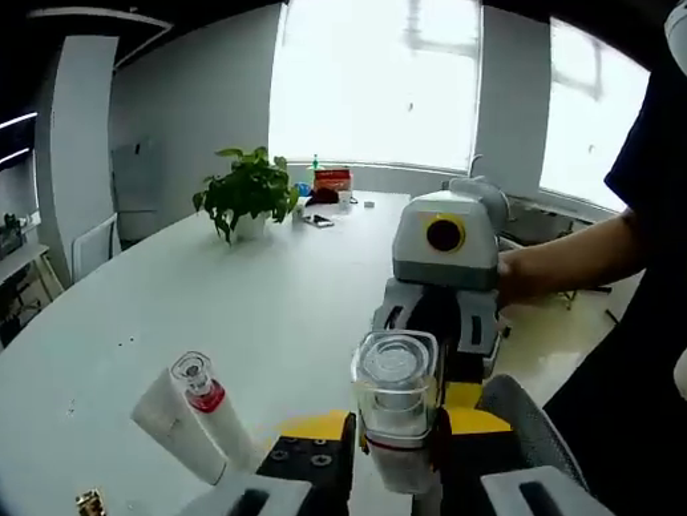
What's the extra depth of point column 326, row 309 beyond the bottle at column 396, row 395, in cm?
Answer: 53.0 cm
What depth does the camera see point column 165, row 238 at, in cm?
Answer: 108.9 cm
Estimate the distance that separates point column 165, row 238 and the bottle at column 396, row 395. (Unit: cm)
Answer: 131.0 cm
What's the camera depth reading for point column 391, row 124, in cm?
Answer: 217.8 cm
